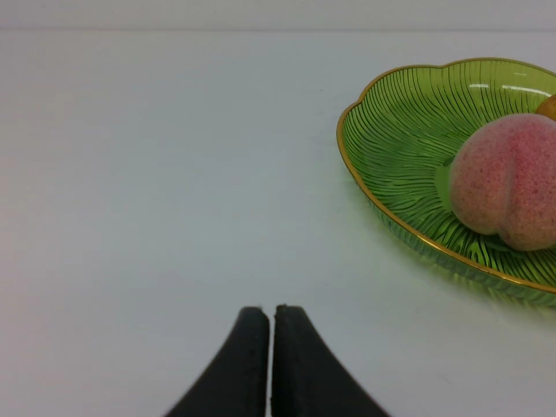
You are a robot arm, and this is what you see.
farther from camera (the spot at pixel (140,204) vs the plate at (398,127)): The plate at (398,127).
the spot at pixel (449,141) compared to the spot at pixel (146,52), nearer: The spot at pixel (449,141).
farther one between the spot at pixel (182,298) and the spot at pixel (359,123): The spot at pixel (359,123).
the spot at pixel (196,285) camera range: 29.0 cm.
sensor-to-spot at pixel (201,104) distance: 44.0 cm.
